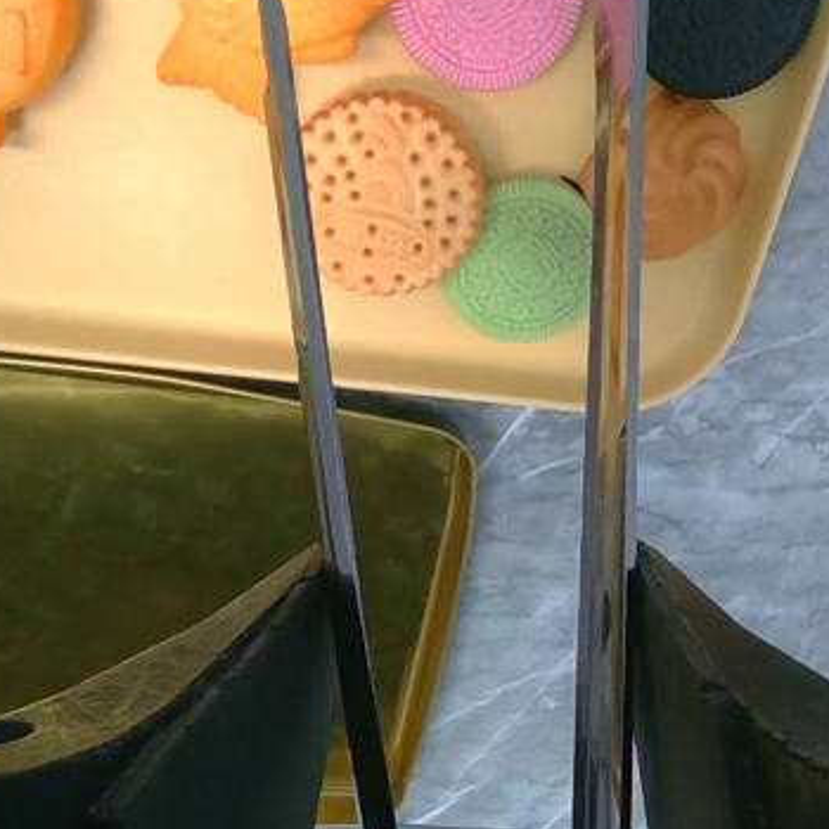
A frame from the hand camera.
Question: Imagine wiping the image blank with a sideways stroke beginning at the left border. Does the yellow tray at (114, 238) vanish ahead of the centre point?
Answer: yes

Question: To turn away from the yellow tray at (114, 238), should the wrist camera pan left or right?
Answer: right

